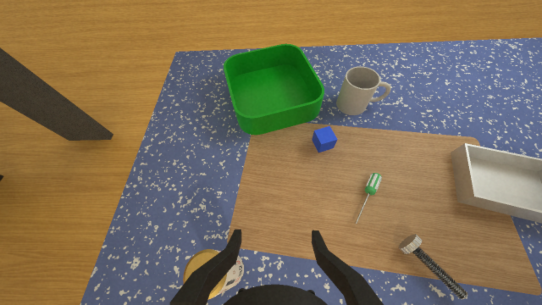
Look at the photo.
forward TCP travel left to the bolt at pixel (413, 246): 130 mm
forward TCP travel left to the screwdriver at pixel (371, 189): 209 mm
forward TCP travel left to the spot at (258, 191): 229 mm
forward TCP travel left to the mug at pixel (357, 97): 311 mm
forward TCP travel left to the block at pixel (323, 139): 267 mm
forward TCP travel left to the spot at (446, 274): 112 mm
